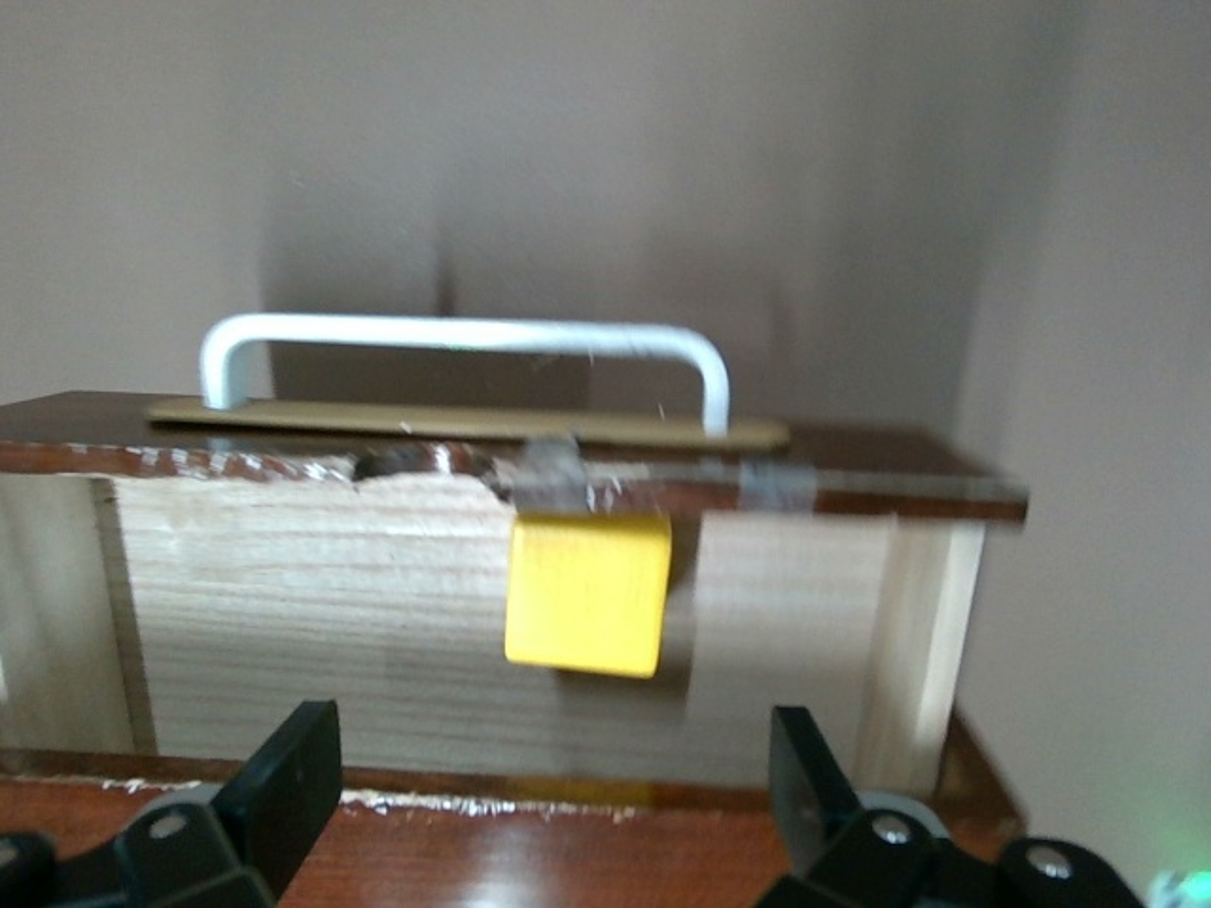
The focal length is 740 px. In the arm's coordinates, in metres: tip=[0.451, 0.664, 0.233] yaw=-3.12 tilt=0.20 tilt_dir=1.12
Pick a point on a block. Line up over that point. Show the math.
Block: pixel (589, 593)
Spot straight below the gripper: (593, 586)
Offset right in the image ~ -0.001 m
Offset up in the image ~ -0.002 m
Image right, in the arm's axes = (cos(yaw), sin(yaw)) = (cos(-3.12), sin(-3.12)) = (-1.000, -0.022)
Image up, in the arm's axes = (-sin(yaw), cos(yaw)) = (0.022, -1.000)
Move = offset right * image right + offset up * image up = -0.001 * (-1.000, -0.022) + (-0.002) * (0.022, -1.000) = (0.001, 0.002) m
Goal = tip + move = (0.451, 0.664) + (0.001, 0.002) = (0.452, 0.666) m
Distance to move = sqrt(0.001**2 + 0.002**2) = 0.002 m
Lined up before moving (within 0.02 m)? 0.002 < 0.02, so yes
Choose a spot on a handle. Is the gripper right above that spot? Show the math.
Handle: pixel (464, 339)
Spot straight below the gripper: (593, 586)
Offset right in the image ~ -0.038 m
Offset up in the image ~ 0.075 m
Image right, in the arm's axes = (cos(yaw), sin(yaw)) = (cos(-3.12), sin(-3.12)) = (-1.000, -0.022)
Image up, in the arm's axes = (-sin(yaw), cos(yaw)) = (0.022, -1.000)
Move = offset right * image right + offset up * image up = -0.038 * (-1.000, -0.022) + 0.075 * (0.022, -1.000) = (0.040, -0.074) m
Goal = tip + move = (0.451, 0.664) + (0.040, -0.074) = (0.491, 0.590) m
Distance to move = sqrt(0.040**2 + (-0.074)**2) = 0.084 m
Lined up (within 0.02 m)? 0.084 >= 0.02, so no
